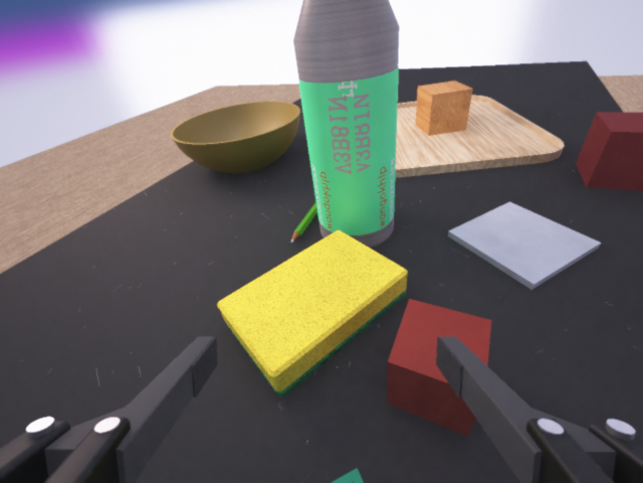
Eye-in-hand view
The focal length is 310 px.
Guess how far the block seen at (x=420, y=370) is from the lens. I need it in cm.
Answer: Around 13.7 cm.
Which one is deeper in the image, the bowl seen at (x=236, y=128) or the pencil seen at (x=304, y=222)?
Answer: The bowl is farther.
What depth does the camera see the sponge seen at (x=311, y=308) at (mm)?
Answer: Approximately 192 mm.
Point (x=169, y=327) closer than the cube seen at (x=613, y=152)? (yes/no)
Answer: Yes.
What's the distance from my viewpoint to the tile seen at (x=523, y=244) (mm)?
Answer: I'd say 244 mm.
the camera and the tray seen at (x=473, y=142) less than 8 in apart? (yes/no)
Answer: No.
